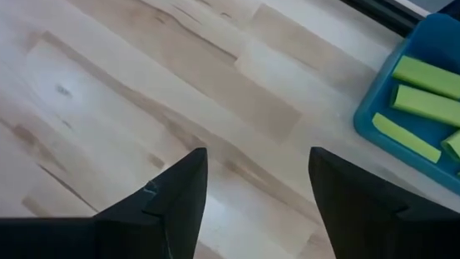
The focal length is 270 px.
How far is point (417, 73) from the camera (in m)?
0.287
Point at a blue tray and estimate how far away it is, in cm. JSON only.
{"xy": [444, 42], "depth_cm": 26.3}
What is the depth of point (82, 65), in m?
0.326
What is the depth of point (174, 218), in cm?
6.4
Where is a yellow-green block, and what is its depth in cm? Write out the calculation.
Pixel: (415, 72)
Opposite edges: (426, 89), (434, 67)
Apparent span = sqrt((434 - 426)**2 + (89 - 67)**2) = 23 px
Physical span ~ 2.6 cm
Distance from the camera = focal length * physical span / apparent span = 270 * 2.6 / 23 = 30.5 cm
